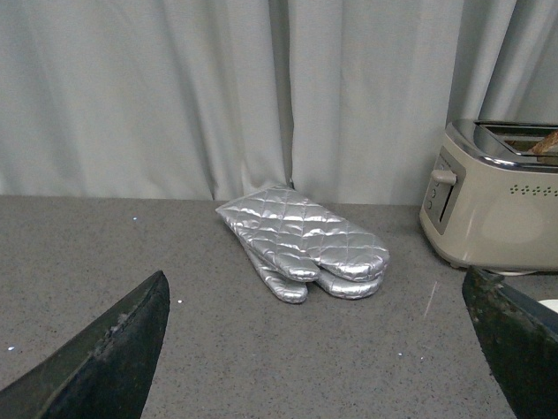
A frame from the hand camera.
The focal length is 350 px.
- How far off is the surface at (304,372) from the surface at (178,81)? Report lengths in millimeters. Answer in JSON.
- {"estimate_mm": 467}
- Is the surface at (304,372) nearer to the camera than the surface at (160,308), or the other way round? Answer in JSON.
- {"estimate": "surface at (160,308)"}
- I want to know how far the surface at (367,269) is from the camera. Report lengths in millimeters. Answer in JSON.
- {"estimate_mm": 465}
